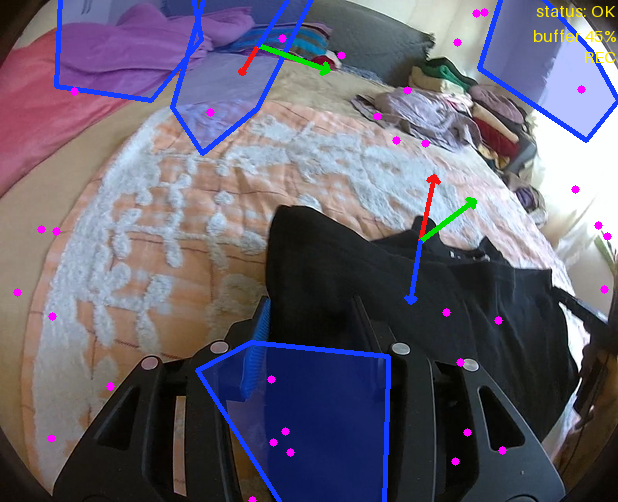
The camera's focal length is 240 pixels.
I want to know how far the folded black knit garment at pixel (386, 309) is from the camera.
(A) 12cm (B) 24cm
A
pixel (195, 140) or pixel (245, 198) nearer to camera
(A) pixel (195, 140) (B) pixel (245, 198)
B
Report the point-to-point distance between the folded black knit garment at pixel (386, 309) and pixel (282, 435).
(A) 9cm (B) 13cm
A
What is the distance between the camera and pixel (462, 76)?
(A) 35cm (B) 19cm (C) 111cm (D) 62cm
C
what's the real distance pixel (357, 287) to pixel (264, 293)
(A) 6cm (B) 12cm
A
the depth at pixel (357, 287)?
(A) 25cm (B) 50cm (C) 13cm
C
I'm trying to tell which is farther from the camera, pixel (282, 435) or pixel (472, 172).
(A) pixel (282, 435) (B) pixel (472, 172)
B
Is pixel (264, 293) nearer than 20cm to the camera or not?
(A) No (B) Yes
B
